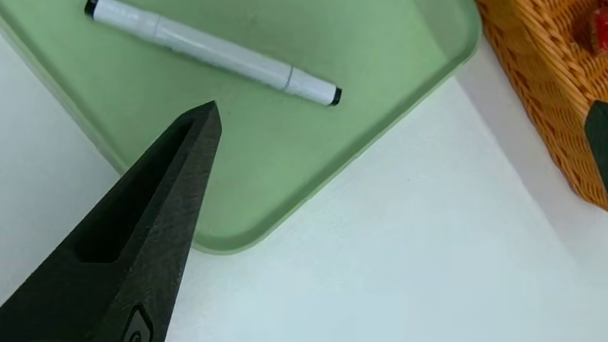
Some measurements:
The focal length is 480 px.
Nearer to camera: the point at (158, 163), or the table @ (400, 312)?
the point at (158, 163)

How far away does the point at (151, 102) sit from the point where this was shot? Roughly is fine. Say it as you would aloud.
twenty-eight centimetres

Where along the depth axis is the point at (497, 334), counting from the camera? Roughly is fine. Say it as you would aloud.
thirty-seven centimetres

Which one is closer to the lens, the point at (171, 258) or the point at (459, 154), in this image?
the point at (171, 258)

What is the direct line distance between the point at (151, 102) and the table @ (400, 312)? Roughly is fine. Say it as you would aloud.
twenty-two centimetres

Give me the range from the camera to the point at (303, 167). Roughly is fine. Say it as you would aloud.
thirty-one centimetres

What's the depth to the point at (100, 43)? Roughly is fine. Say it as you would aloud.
twenty-eight centimetres

